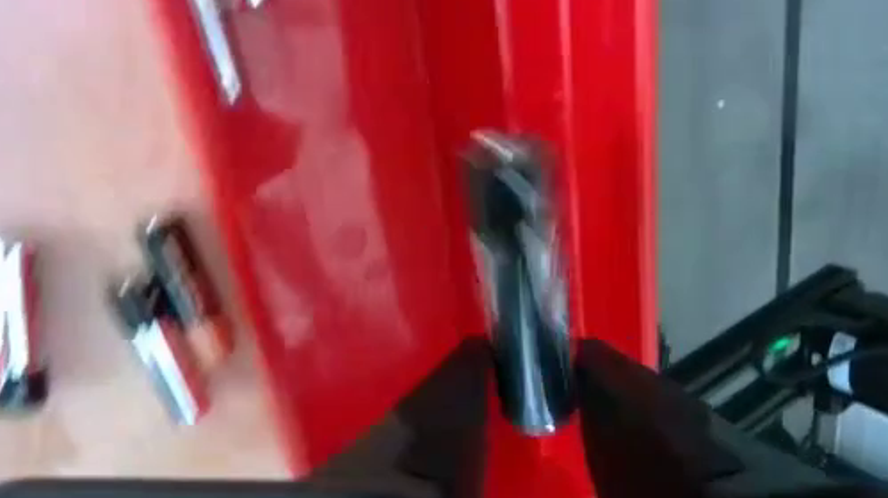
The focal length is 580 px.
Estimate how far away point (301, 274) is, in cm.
21.6
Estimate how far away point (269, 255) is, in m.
0.21
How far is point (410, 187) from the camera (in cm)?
22.8
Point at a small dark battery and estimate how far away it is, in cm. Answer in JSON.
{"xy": [153, 333], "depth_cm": 19.6}
